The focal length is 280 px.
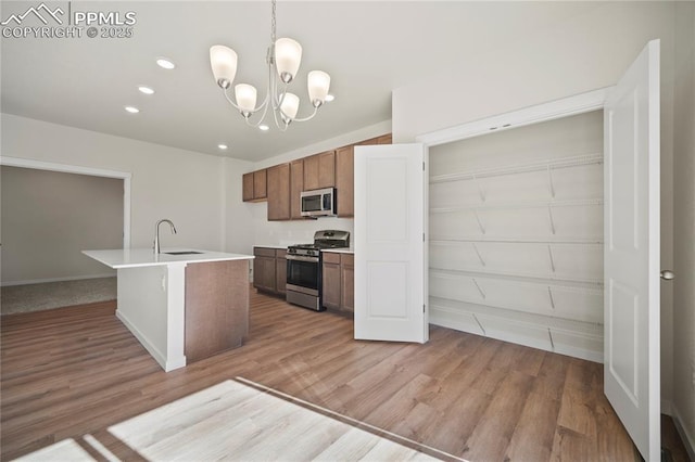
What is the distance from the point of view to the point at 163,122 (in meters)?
4.06

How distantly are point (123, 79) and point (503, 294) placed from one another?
461cm

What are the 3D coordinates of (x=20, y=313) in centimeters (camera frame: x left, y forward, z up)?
(448, 382, -114)

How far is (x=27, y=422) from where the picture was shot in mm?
1641

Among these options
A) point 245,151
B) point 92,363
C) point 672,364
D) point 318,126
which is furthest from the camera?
point 245,151

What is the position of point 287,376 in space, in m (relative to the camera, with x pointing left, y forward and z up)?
(0.47, 2.17, -1.13)

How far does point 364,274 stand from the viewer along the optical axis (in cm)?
298

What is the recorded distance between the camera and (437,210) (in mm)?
3332

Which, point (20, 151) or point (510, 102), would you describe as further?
point (20, 151)

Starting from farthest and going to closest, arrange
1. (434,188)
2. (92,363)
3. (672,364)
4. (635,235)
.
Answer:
(434,188) > (92,363) > (672,364) > (635,235)

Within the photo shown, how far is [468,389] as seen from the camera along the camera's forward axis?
79.2 inches

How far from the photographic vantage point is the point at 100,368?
7.54 feet

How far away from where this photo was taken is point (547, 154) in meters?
2.71

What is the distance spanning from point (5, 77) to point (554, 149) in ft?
18.2

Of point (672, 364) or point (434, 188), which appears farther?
point (434, 188)

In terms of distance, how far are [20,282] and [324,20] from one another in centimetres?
827

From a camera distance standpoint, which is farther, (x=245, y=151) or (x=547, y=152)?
(x=245, y=151)

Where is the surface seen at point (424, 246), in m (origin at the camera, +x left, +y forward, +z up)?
(-0.77, 2.82, -0.16)

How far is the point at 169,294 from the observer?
227 cm

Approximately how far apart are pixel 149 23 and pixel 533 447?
377 cm

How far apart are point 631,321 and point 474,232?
1748 millimetres

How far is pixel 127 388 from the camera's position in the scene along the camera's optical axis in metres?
2.00

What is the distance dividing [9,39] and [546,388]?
16.5 feet
